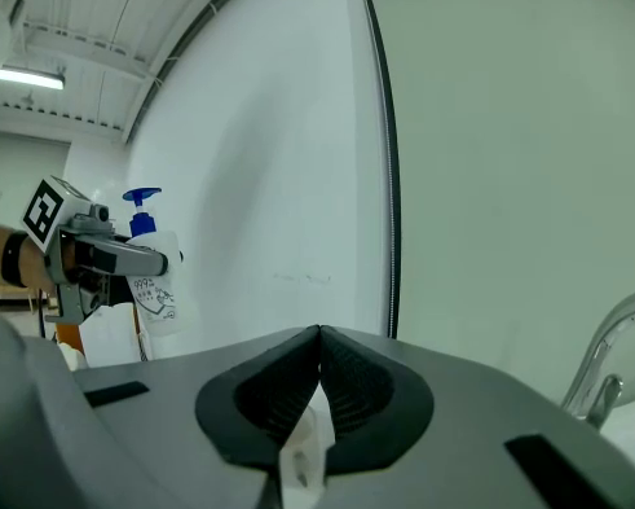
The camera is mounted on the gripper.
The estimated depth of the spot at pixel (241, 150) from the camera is 38.3 centimetres.
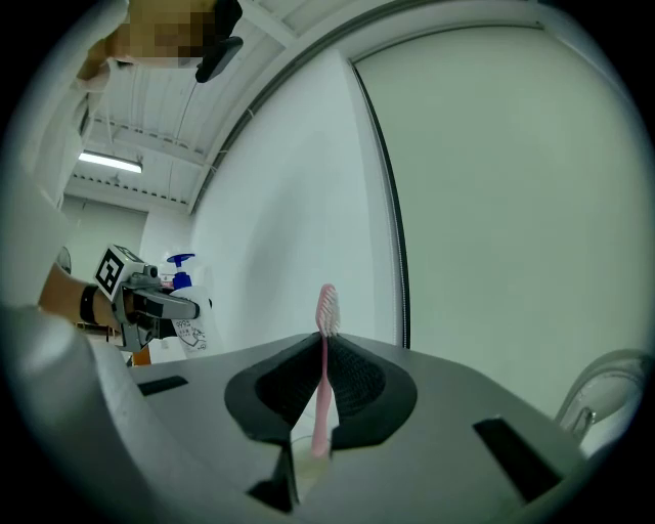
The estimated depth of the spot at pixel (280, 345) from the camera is 8.5 centimetres.
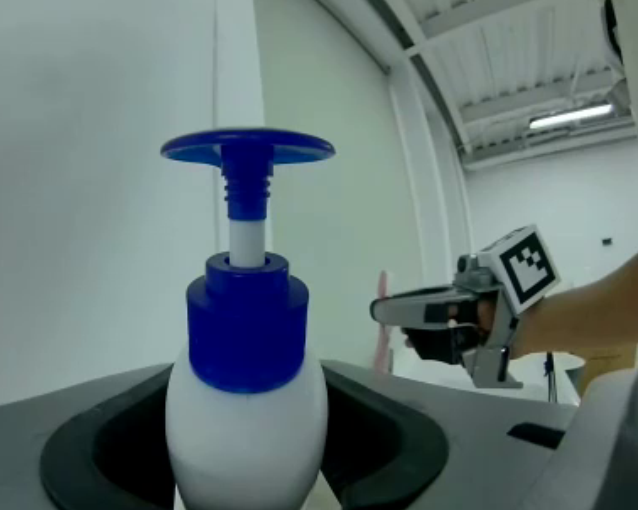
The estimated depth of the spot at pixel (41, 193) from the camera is 13.0 centimetres.
